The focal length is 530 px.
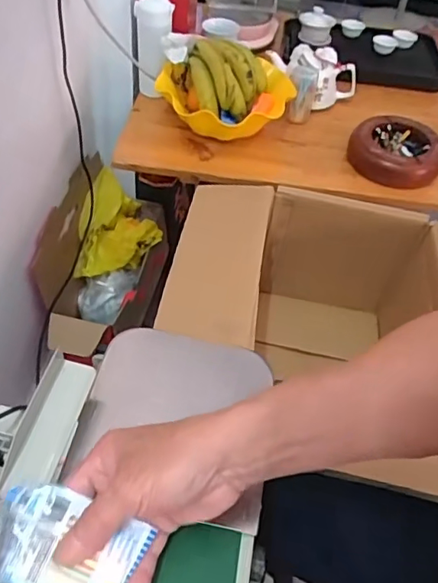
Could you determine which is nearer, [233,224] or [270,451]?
[270,451]

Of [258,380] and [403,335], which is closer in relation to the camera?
[403,335]

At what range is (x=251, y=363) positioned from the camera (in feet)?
1.619

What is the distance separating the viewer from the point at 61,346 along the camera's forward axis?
3.145 feet

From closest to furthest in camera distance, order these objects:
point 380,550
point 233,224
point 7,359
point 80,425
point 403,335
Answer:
point 403,335 < point 80,425 < point 380,550 < point 233,224 < point 7,359

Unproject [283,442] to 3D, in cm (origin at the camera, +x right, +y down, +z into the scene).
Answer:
(4.2, 9.9, 34.8)

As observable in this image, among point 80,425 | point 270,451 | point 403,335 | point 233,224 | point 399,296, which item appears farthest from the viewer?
point 399,296

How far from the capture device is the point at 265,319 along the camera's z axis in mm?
1051

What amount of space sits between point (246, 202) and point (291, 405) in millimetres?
564

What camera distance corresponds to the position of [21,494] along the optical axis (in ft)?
1.144

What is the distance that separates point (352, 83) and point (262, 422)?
95.1cm

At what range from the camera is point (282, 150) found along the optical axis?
3.233ft

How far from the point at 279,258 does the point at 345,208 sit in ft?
0.505

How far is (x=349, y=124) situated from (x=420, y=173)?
9.40 inches

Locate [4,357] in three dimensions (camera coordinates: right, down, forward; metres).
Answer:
(-0.484, 0.150, 1.189)

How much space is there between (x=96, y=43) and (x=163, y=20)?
16.0cm

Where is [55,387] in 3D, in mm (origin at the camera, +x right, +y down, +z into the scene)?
(-134, 79, 430)

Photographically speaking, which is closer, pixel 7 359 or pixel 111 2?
pixel 111 2

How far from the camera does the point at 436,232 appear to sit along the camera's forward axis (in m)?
0.892

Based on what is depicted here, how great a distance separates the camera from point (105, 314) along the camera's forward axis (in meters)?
1.161

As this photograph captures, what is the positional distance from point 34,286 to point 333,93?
0.708 metres

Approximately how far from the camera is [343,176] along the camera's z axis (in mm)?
962

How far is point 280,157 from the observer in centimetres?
96.9
